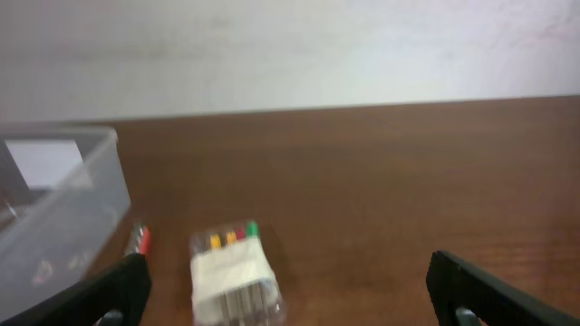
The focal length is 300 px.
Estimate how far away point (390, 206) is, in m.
0.360
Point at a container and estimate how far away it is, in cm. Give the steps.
Location: (236, 297)
Edge pixels: (193, 277), (273, 272)
Apparent span = √((273 - 193)² + (277 - 272)²) = 80 px
Actual span ≈ 6.7 cm
Depth = focal length × actual span / apparent span = 300 × 6.7 / 80 = 25.1 cm
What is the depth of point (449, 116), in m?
0.578
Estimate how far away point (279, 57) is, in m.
0.563
